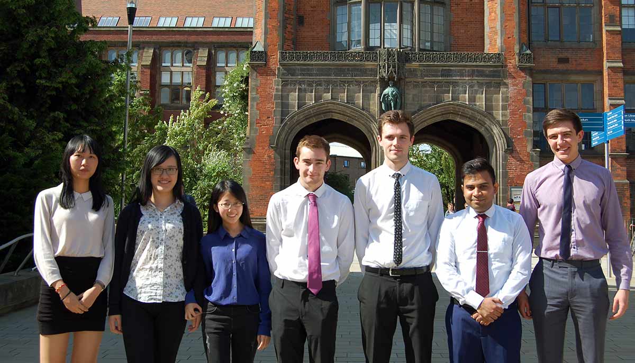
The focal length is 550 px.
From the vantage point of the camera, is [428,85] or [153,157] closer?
[153,157]

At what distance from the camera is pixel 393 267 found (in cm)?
393

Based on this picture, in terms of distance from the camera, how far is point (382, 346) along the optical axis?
3.93 m

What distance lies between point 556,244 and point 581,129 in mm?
897

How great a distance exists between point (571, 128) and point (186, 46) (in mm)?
40925

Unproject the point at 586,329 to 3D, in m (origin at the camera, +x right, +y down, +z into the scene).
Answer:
(1.87, 1.03, 3.87)

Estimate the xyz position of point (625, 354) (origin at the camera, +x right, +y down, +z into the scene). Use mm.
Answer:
(3399, 1908, 6125)

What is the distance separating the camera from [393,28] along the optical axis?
65.7ft

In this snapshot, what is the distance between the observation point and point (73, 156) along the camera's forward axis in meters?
4.01

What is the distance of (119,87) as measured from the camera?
2250 centimetres

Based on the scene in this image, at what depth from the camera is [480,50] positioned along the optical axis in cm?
2056

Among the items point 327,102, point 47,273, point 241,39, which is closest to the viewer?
point 47,273

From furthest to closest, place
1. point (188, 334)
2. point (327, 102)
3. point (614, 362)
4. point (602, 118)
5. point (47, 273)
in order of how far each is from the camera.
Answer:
point (327, 102) > point (602, 118) > point (188, 334) > point (614, 362) > point (47, 273)

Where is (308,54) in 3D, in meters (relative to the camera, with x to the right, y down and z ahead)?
(-0.32, -4.41, 19.23)

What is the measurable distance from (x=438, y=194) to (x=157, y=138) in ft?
95.6

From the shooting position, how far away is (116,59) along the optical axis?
1450 centimetres

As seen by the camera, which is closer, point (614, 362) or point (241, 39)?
point (614, 362)

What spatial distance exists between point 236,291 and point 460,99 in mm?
16548

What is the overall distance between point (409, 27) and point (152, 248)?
1796 centimetres

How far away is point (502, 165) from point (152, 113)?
23.8m

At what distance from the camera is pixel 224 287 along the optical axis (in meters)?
3.92

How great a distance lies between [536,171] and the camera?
172 inches

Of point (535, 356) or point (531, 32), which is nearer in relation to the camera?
point (535, 356)
